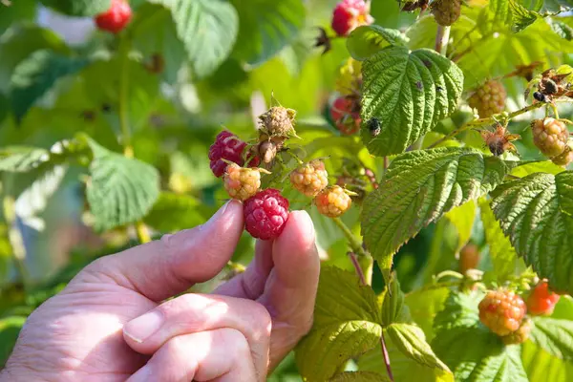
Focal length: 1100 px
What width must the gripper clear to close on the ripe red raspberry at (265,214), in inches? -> About 0.7 inches.
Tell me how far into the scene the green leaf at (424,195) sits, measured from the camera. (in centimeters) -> I'd estimate 41.0 centimeters.
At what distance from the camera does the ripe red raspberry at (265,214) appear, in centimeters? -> That's 42.3 centimeters.
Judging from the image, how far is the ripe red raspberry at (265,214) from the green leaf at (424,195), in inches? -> My estimate is 2.4 inches.
